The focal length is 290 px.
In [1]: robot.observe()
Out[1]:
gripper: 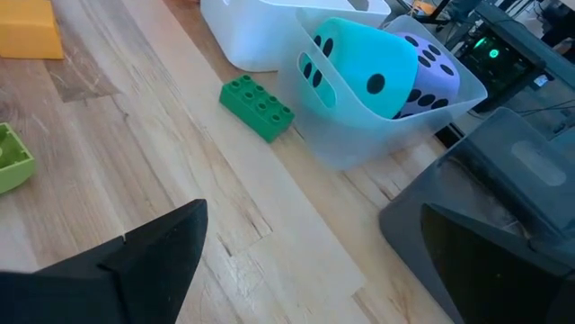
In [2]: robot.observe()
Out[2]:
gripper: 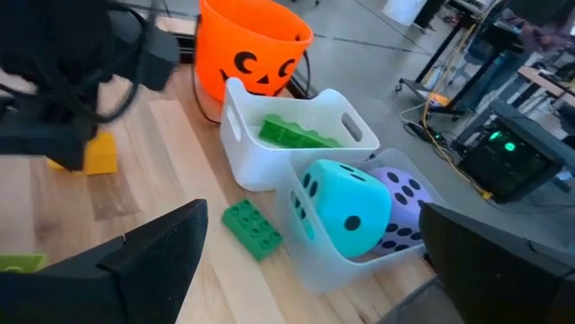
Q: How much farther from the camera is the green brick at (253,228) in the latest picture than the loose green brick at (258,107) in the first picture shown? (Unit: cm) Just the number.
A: 4.8
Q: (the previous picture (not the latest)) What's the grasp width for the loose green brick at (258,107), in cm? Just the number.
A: 3.6
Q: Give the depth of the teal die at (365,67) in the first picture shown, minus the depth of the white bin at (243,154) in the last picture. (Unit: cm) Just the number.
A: -10.1
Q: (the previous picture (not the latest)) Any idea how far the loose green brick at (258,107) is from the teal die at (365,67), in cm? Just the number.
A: 9.6
